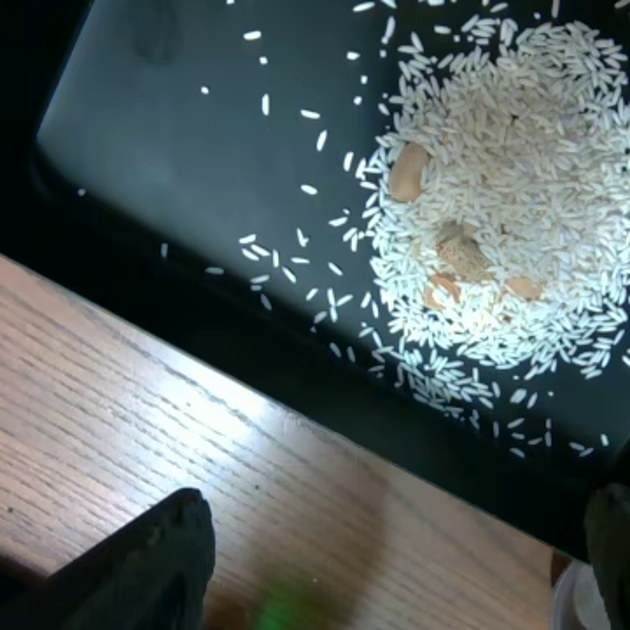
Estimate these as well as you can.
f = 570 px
- Is the black tray @ <125, 140> rightward of where the gripper currently is?
- nope
- Camera frame question: should the TCP go up or down to point at the black tray @ <125, 140>? Reply in plain English.
- It's up.
- Measured only along the gripper's pointing direction, how far away from the fingertips is the black tray @ <125, 140>? In inches, please. Reply in plain English.
- About 5.1 in.
